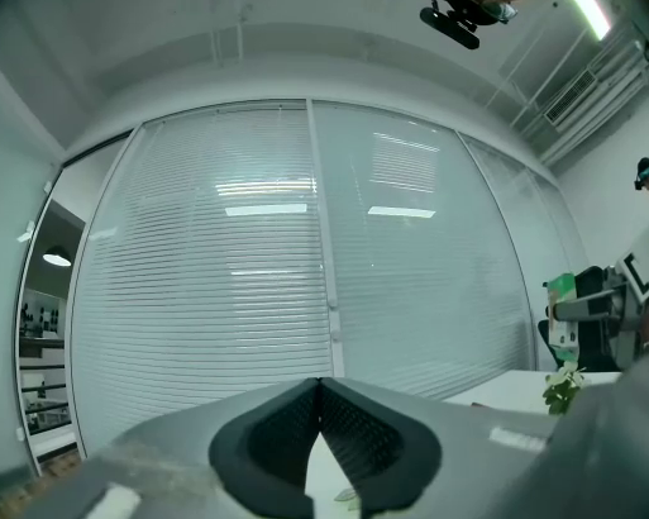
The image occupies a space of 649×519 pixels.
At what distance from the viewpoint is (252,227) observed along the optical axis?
637mm

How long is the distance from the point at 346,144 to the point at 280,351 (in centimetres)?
92.2

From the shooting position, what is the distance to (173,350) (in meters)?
0.45

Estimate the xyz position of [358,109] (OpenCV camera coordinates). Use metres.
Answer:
(0.217, -0.908, 1.006)

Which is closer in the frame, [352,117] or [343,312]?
[343,312]

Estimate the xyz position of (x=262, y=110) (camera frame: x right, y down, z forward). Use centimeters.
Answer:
(-33.0, -84.5, 90.5)

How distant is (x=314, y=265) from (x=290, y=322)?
0.20m

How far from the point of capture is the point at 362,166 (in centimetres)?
81.9

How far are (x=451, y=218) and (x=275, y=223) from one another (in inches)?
30.54

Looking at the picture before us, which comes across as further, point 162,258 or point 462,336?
point 462,336

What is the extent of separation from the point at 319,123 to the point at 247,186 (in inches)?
21.38

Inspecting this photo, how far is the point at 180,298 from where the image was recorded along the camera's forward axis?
510 mm

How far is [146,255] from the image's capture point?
0.54 meters

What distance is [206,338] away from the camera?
48.2cm

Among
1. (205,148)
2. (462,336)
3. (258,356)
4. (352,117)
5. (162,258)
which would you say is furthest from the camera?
(352,117)

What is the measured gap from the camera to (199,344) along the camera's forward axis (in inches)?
18.53

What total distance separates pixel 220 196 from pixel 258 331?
524mm

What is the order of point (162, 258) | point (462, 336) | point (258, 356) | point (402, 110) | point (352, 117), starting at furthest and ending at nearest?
point (402, 110) > point (352, 117) > point (462, 336) > point (162, 258) > point (258, 356)

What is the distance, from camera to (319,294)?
1.927 feet

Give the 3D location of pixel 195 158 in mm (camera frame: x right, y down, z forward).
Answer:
(-581, -478, 722)

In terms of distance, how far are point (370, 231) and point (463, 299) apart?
47.1cm

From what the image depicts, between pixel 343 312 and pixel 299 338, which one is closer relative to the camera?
pixel 299 338

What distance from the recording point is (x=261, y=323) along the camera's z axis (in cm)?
52.8
